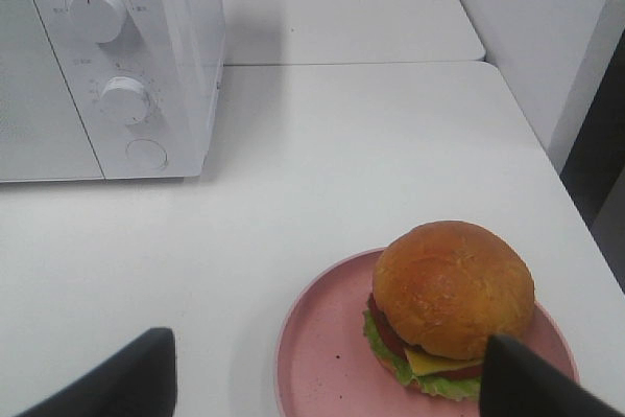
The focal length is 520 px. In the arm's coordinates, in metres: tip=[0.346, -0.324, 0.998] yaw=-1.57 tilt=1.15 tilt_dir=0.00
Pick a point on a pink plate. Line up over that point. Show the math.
Pink plate: at (325, 409)
Spot straight below the gripper: below the picture
Error right in the picture ≈ 0.003 m
Error up in the picture ≈ 0.103 m
Picture right, in the arm's axes = (cos(yaw), sin(yaw)) = (cos(-1.57), sin(-1.57)) = (0.001, -1.000)
Picture up, in the arm's axes = (-sin(yaw), cos(yaw)) = (1.000, 0.001)
Move = error right · picture right + error up · picture up = 0.003 · (0.001, -1.000) + 0.103 · (1.000, 0.001) = (0.103, -0.003) m
Goal = tip + move = (0.346, -0.324) + (0.103, -0.003) = (0.449, -0.327) m
Length of the move = √(0.103² + (-0.003)²) = 0.103 m
Lined up before the move (within 0.02 m)? 0.103 ≥ 0.02, so no
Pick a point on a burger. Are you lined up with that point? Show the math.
Burger: at (454, 287)
Spot straight below the gripper: below the picture
Error right in the picture ≈ 0.079 m
Error up in the picture ≈ 0.136 m
Picture right, in the arm's axes = (cos(yaw), sin(yaw)) = (cos(-1.57), sin(-1.57)) = (0.001, -1.000)
Picture up, in the arm's axes = (-sin(yaw), cos(yaw)) = (1.000, 0.001)
Move = error right · picture right + error up · picture up = 0.079 · (0.001, -1.000) + 0.136 · (1.000, 0.001) = (0.136, -0.079) m
Goal = tip + move = (0.346, -0.324) + (0.136, -0.079) = (0.482, -0.403) m
Length of the move = √(0.136² + (-0.079)²) = 0.157 m
Lined up (within 0.02 m)? 0.157 ≥ 0.02, so no
